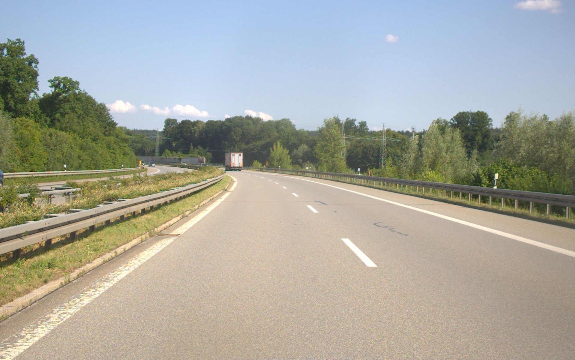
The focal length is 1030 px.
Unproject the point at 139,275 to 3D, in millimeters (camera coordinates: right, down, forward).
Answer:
(-2009, 1350, 14118)

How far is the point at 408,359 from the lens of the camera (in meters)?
8.18

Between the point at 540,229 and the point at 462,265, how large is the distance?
9.44 meters

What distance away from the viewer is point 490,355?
8.34 metres

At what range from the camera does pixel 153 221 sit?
80.1 ft

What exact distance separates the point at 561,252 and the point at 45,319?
432 inches

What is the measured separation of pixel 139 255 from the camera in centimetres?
1740

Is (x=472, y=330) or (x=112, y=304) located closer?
(x=472, y=330)

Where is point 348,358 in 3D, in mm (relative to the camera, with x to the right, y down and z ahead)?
(496, 1430, 8106)

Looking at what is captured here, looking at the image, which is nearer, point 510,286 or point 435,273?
point 510,286

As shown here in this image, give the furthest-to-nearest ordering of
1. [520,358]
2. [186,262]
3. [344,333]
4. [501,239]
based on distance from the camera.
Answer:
[501,239] → [186,262] → [344,333] → [520,358]

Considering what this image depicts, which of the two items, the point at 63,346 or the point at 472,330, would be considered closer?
the point at 63,346

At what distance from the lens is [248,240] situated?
21.0 m

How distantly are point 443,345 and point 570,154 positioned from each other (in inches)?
1737

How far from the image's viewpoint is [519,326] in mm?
9847

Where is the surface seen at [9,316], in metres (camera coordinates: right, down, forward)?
(-2.66, 1.34, 9.88)

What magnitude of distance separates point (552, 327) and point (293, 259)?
7.31m

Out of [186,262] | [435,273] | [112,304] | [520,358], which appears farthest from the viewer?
[186,262]

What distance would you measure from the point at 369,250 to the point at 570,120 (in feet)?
122

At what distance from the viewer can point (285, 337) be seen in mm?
9109

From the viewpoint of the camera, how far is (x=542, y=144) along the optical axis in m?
53.4

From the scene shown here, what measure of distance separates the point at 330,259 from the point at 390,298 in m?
4.87

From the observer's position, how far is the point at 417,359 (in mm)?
8258
